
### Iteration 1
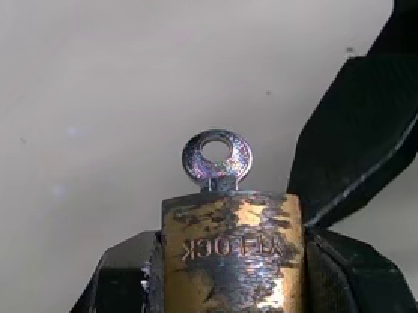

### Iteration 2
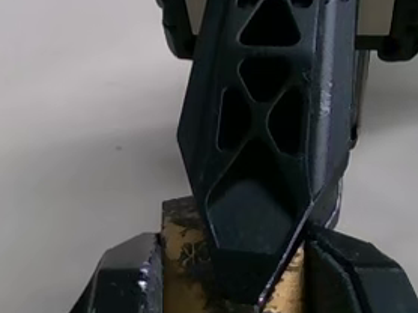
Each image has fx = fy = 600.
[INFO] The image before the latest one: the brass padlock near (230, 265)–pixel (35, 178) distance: 16 centimetres
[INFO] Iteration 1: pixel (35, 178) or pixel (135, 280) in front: pixel (135, 280)
